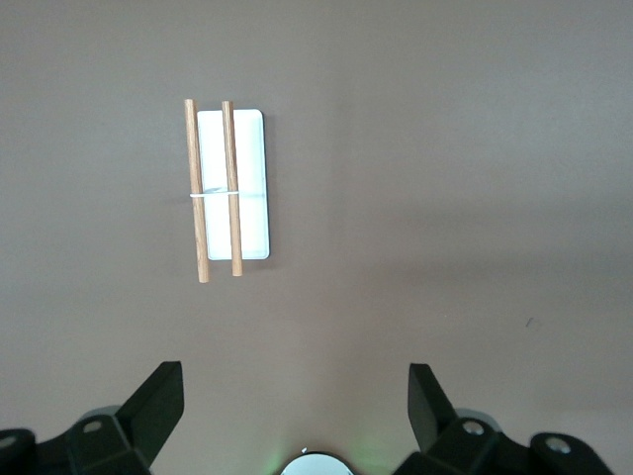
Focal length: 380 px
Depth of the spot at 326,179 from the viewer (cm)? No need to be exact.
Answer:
63 centimetres
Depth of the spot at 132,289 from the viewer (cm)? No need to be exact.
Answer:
67 centimetres
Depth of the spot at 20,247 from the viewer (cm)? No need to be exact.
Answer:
66 centimetres
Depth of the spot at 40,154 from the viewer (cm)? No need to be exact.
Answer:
63 centimetres
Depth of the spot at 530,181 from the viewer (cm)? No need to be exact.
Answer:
62 centimetres
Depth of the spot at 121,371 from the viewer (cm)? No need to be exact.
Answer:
70 centimetres
